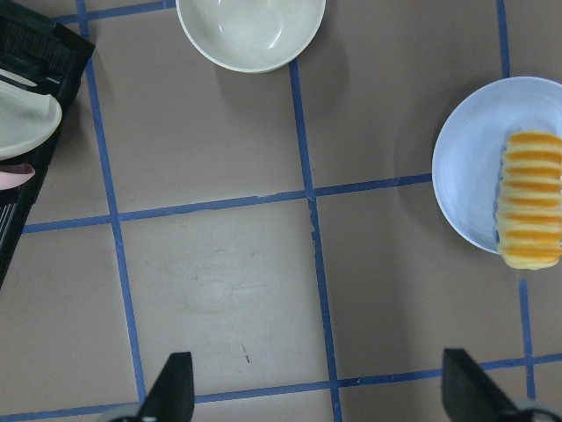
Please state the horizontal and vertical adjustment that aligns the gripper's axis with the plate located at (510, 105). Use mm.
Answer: Right 249 mm / up 145 mm.
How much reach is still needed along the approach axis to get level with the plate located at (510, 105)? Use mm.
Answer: Approximately 332 mm.
